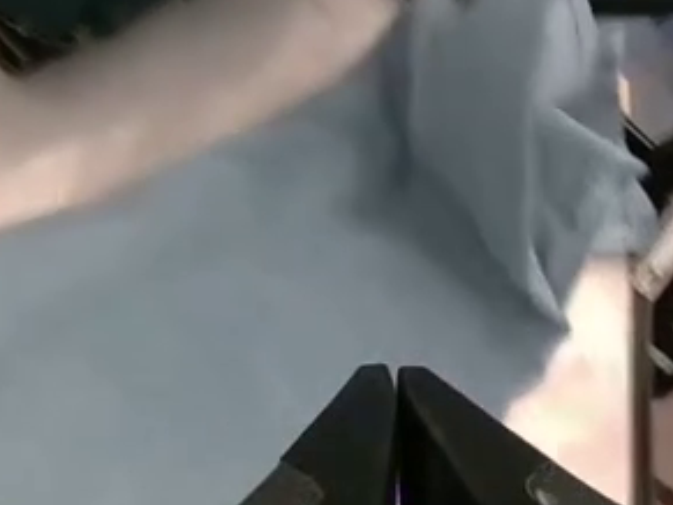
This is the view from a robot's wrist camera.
Is the surface at <466, 362> in excess of 40 inches from the lens? Return a boolean.

False

Give the depth of the surface at <475, 198> relative to the camera. Roughly is fine.

About 18 inches

Check: the surface at <3, 211> nearer than 5 inches to camera? Return a boolean.

False

What is the true 3D distance from the surface at <475, 198> to the surface at <466, 362>? Roughly is fine.

About 4 inches

How far away does the surface at <119, 156> sit from the point where this was shot? Roughly is fine.

About 14 inches

distance from camera to the surface at <630, 318>? Roughly is fine.

About 22 inches

What depth would a depth sensor at the camera report for the surface at <392, 302>? Roughly is fine.

About 17 inches

distance the surface at <327, 140> and the surface at <3, 211>
Roughly is fine.

About 8 inches

